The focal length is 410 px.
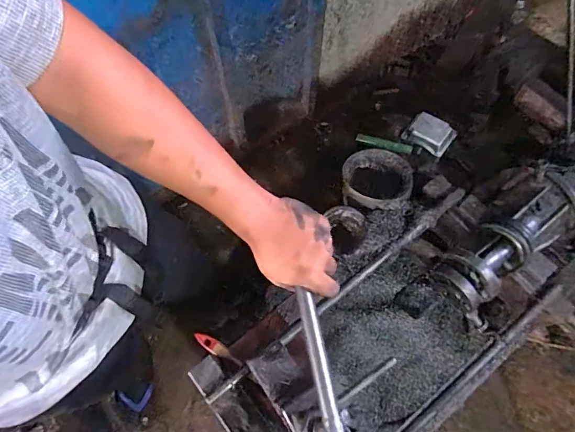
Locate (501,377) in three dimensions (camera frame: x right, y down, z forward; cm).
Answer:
(63.2, 47.6, 121.1)

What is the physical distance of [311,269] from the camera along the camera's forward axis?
40.9 centimetres

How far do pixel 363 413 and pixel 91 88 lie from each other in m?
0.971

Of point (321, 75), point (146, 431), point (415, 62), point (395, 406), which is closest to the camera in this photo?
point (395, 406)

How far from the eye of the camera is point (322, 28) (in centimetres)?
116.0

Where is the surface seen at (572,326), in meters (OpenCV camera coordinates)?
(0.774, 0.299, 1.112)

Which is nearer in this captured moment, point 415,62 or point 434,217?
point 434,217

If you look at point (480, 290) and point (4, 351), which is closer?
point (4, 351)

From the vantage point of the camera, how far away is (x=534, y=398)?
118.6 centimetres

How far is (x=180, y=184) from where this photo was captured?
0.378m

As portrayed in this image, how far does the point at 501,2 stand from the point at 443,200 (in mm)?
1106

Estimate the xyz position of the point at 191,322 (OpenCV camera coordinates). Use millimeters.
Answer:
(-254, 281, 1081)

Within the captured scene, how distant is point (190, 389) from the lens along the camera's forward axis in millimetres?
1242

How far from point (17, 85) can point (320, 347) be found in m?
0.340

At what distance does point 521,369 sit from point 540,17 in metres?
1.279

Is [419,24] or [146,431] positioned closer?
[146,431]

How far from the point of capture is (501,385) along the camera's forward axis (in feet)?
3.957

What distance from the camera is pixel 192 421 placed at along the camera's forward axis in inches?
47.69

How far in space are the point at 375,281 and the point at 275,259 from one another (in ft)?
2.379

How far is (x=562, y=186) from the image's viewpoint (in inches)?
24.13

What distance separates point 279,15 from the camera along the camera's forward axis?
104.3 centimetres

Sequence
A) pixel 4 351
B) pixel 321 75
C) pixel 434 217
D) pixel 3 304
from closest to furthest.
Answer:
pixel 3 304 → pixel 4 351 → pixel 434 217 → pixel 321 75

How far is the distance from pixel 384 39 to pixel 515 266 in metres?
1.085
